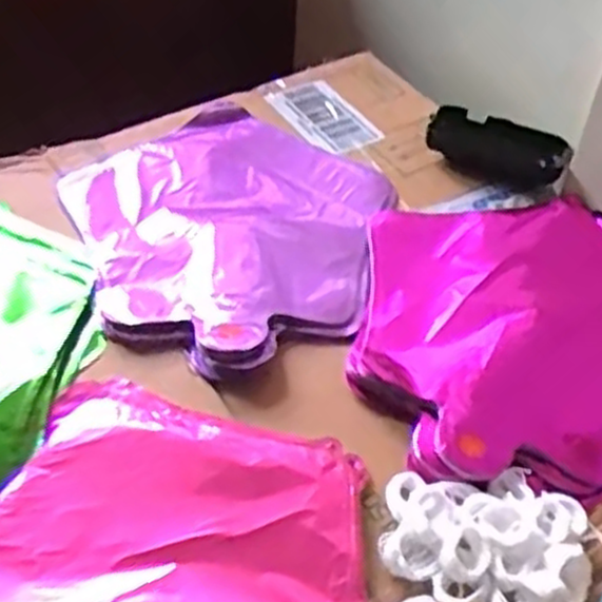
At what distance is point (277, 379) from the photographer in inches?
19.96

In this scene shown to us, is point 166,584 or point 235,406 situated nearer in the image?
point 166,584

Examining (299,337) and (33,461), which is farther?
(299,337)

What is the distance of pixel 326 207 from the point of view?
2.018 ft

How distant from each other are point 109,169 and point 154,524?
31.2 cm

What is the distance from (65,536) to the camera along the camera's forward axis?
0.428 m

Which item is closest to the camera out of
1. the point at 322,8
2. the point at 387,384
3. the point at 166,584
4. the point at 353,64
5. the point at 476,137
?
the point at 166,584

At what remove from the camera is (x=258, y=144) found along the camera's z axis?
676 mm

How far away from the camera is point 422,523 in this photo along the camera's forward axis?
43.8 centimetres

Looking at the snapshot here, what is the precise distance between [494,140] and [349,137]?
0.120 meters

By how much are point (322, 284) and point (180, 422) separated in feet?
0.464

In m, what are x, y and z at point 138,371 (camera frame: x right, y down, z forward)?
(-0.103, 0.045, 0.522)

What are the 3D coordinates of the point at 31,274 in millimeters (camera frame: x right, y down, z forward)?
(-181, -18, 553)

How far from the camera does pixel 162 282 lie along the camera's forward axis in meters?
0.550

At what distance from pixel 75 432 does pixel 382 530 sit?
18.5cm

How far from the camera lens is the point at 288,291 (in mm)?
548

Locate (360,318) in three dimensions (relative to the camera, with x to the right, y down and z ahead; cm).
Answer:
(3.9, 1.2, 54.5)

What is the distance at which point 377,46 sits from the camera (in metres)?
1.144

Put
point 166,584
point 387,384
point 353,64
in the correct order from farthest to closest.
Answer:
point 353,64
point 387,384
point 166,584

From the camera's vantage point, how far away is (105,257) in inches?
22.20

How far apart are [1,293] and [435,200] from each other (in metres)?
0.330

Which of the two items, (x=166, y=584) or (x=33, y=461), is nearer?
(x=166, y=584)

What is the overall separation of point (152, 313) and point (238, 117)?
0.240 m
